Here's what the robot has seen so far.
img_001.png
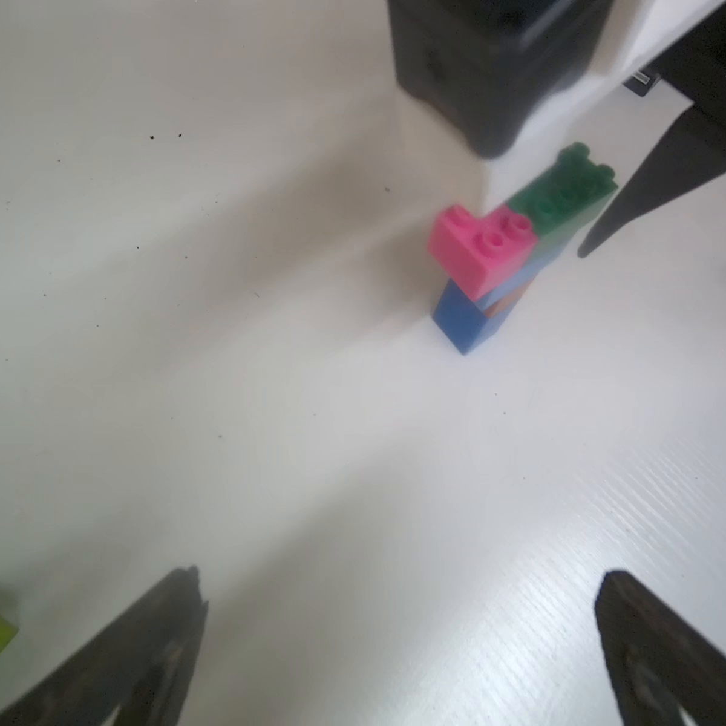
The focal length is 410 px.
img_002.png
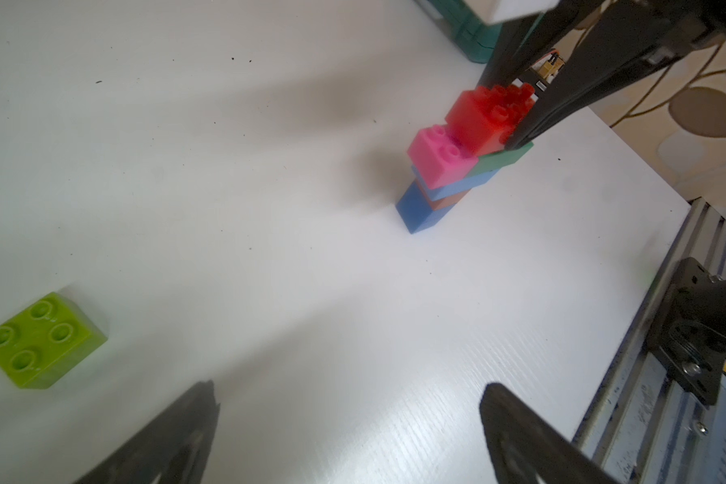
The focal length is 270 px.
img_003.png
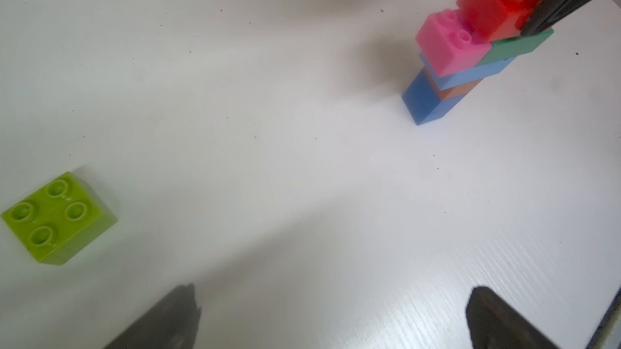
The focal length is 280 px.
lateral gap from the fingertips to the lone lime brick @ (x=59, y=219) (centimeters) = left: 14.1
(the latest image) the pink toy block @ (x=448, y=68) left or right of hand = right
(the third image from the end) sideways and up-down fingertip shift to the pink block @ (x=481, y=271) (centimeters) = right: 3.2 and up: 4.5
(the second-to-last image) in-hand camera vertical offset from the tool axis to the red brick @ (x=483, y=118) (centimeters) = up: 7.6
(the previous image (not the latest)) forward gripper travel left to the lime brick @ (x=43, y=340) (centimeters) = 3.8
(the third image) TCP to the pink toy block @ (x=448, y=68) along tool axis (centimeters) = 11.5
